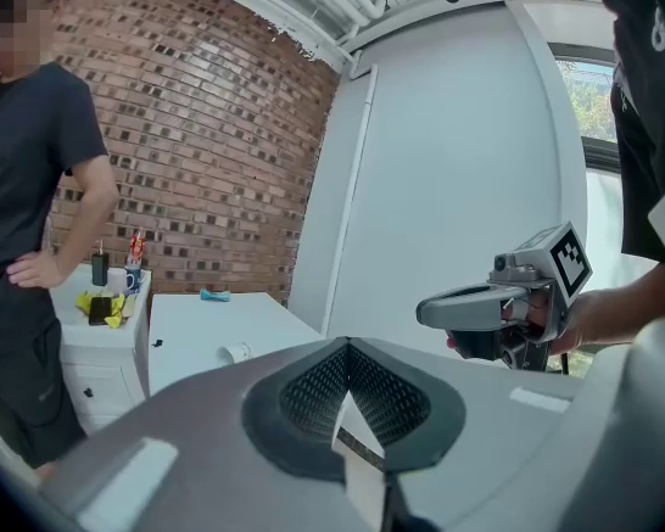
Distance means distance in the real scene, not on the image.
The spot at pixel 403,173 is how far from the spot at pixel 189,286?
approx 1.219 m

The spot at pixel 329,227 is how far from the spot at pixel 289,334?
approx 0.630 m

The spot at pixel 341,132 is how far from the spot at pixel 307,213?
approx 0.600 m

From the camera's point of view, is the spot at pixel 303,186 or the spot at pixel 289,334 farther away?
The spot at pixel 303,186 is the farther one.

